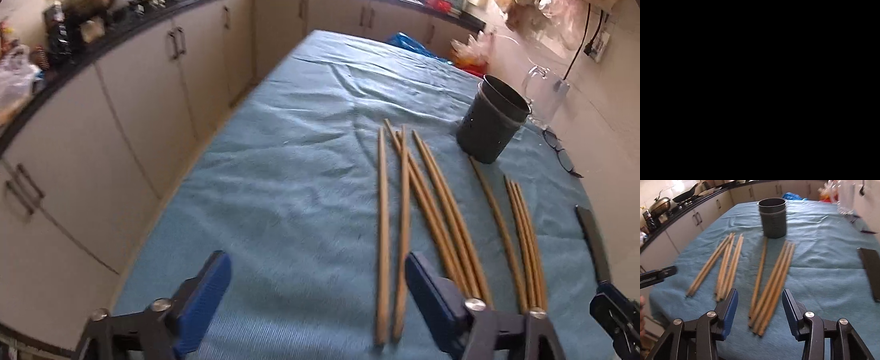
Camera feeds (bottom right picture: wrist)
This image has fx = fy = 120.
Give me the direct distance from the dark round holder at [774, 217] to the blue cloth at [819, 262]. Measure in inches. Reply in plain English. The vector from the dark round holder at [774, 217] to the blue cloth at [819, 262] has a length of 6.3 inches.
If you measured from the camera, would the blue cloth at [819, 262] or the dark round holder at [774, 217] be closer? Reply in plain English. Weighing the blue cloth at [819, 262] against the dark round holder at [774, 217] for camera distance, the nearer is the blue cloth.
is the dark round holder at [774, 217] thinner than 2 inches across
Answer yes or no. no
